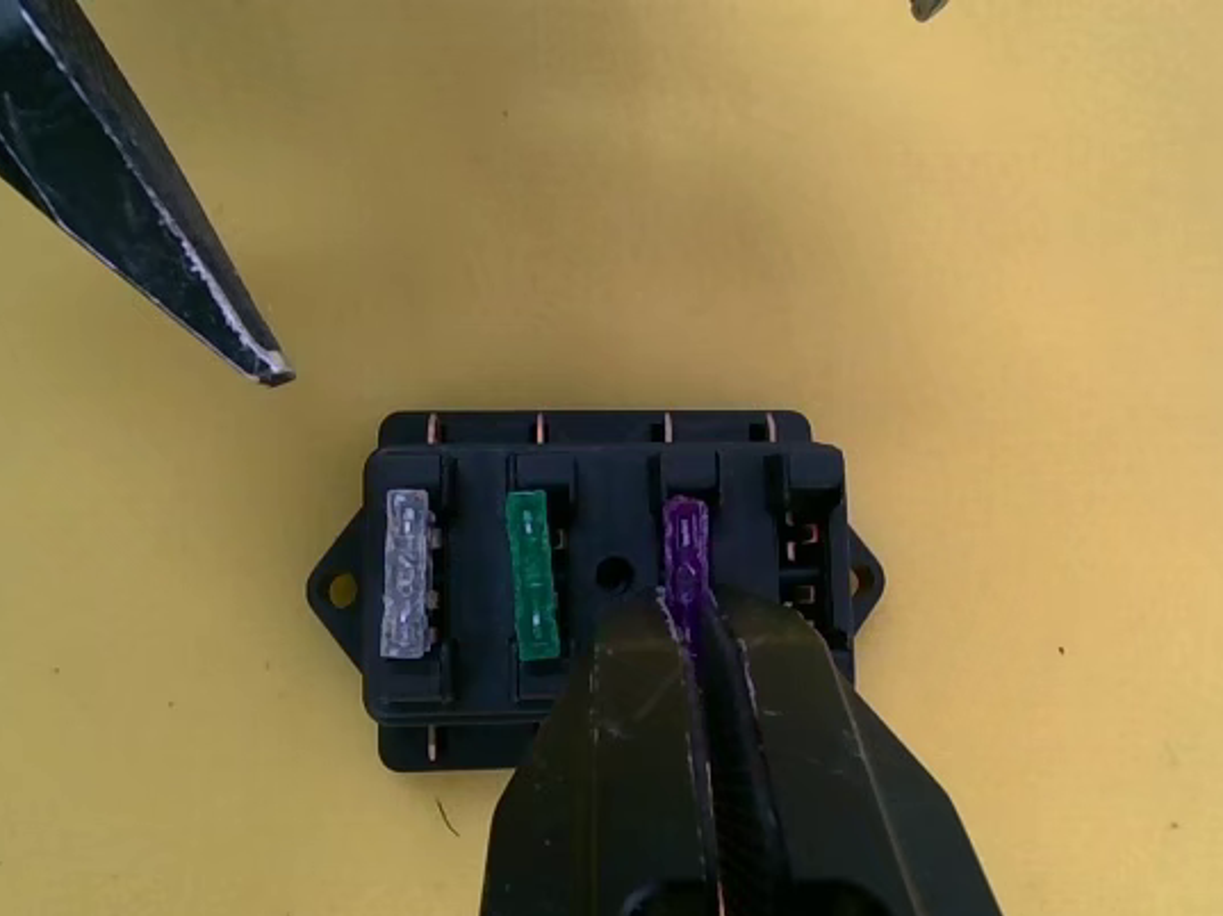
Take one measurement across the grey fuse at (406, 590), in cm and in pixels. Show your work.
True size ≈ 2.1 cm
Edge pixels: (406, 491), (406, 657)
Apparent size = 657 − 491 = 166 px
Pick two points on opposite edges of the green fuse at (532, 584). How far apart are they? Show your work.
True size ≈ 2.2 cm
Edge pixels: (524, 494), (539, 659)
Apparent size = √((539 − 524)² + (659 − 494)²) = 166 px
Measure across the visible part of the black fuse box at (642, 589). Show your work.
True size ≈ 8.4 cm
Edge pixels: (308, 592), (882, 587)
Apparent size = √((882 − 308)² + (592 − 587)²) = 574 px
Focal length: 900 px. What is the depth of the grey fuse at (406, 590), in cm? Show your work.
Distance from the camera = focal length × true size / apparent size = 900 × 2.1 / 166 = 11.4 cm
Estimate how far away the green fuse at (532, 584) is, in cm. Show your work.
Distance from the camera = focal length × true size / apparent size = 900 × 2.2 / 166 = 11.9 cm
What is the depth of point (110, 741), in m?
0.127
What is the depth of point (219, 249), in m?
0.089
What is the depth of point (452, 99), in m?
0.145
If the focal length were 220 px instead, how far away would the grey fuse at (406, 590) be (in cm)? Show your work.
Distance from the camera = focal length × true size / apparent size = 220 × 2.1 / 166 = 2.8 cm
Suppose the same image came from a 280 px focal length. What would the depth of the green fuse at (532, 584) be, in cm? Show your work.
Distance from the camera = focal length × true size / apparent size = 280 × 2.2 / 166 = 3.7 cm
